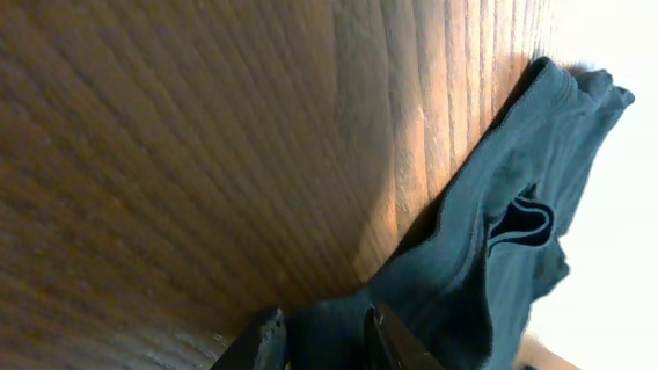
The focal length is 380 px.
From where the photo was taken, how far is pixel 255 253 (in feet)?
0.279

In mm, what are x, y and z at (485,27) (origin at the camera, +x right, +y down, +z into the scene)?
(51, -51, 122)

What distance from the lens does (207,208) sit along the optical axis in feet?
0.236

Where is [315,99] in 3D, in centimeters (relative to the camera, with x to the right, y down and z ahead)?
(-0.3, -1.9, 8.2)

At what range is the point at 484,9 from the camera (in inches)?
4.64

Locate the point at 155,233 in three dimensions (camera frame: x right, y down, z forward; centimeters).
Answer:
(-3.0, 0.9, 6.6)

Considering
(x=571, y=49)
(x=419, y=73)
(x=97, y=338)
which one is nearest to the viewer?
(x=97, y=338)

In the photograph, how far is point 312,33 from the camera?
2.95 inches

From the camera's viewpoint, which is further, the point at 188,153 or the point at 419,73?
the point at 419,73

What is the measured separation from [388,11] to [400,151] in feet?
0.132

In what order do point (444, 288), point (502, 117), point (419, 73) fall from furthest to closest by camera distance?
point (502, 117) > point (444, 288) > point (419, 73)

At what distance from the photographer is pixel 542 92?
14.9 cm

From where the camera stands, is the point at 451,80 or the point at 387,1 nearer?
the point at 387,1

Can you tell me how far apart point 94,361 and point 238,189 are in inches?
1.57

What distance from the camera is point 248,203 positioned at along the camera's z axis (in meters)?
0.079

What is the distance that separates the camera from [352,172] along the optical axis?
0.101 metres

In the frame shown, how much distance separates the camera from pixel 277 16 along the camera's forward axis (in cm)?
6.8

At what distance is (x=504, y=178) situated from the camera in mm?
156

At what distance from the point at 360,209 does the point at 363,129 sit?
0.024m

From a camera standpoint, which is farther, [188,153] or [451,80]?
[451,80]

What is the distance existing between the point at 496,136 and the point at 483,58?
0.032 m
